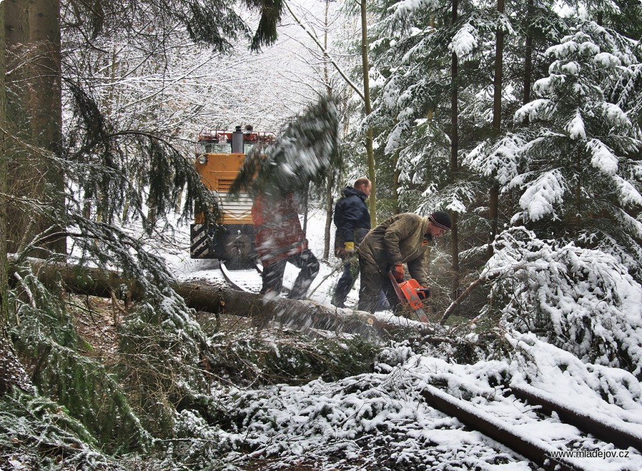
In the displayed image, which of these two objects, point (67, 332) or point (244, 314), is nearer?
point (67, 332)

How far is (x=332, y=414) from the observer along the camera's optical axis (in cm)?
333

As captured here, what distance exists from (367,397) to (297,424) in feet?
1.69

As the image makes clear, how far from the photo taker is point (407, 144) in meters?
10.7

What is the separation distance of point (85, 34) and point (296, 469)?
4.85 meters

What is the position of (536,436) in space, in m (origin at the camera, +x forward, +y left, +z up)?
(2.75, -1.17, -1.10)

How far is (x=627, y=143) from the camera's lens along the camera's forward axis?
7832 mm

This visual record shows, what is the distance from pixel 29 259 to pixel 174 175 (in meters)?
1.97

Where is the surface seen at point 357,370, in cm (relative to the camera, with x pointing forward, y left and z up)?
(402, -29, -107)

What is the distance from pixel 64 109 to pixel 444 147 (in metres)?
6.85

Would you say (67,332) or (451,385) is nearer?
(67,332)

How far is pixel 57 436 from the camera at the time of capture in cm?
227

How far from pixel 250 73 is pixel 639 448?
446 inches

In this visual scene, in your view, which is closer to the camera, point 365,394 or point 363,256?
point 365,394

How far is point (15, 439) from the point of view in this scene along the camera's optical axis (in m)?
2.14

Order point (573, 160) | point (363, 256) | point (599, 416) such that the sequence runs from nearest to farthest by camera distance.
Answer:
point (599, 416), point (363, 256), point (573, 160)

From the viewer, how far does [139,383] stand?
3.03 metres

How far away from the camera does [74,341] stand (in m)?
2.88

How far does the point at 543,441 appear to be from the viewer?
268cm

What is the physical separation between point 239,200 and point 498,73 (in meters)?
5.83

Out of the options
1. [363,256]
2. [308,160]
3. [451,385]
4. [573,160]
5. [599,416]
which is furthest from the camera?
[573,160]

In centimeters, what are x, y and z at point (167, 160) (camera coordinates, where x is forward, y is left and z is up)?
(510, 155, 76)

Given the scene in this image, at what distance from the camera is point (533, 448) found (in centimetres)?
259
